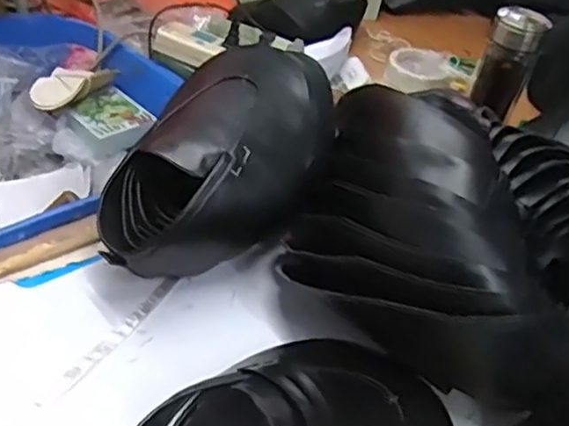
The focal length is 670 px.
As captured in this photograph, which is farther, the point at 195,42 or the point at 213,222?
the point at 195,42

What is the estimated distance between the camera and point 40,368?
52.1 cm

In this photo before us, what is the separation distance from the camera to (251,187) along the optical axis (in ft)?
1.95

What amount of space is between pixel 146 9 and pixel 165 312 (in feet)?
2.18

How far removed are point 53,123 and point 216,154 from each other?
0.41m

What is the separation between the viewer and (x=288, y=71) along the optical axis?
65.4cm

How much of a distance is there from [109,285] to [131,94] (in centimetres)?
45.2

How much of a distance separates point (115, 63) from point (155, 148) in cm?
45.9

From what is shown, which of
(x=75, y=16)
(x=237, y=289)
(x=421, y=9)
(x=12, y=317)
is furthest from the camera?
(x=421, y=9)

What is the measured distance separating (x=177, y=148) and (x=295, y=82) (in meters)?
0.14

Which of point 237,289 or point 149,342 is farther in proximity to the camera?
point 237,289

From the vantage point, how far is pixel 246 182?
0.59m

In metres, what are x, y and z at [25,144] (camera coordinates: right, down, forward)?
(-0.350, -0.093, 0.891)

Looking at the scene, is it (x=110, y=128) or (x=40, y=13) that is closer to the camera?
(x=110, y=128)

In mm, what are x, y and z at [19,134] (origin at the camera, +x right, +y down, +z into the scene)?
(-359, -107, 893)

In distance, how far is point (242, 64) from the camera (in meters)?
0.67

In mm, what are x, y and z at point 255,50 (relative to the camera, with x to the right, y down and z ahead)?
(-30, -164, 684)

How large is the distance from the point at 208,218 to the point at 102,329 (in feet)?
0.43

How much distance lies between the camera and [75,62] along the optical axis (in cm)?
101.3

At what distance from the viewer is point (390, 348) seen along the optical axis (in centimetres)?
56.9

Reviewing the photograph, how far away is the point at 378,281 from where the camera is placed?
552 mm

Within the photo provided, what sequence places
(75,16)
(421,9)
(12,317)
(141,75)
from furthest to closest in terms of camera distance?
(421,9) > (75,16) > (141,75) > (12,317)

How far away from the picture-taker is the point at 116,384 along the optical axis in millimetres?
526
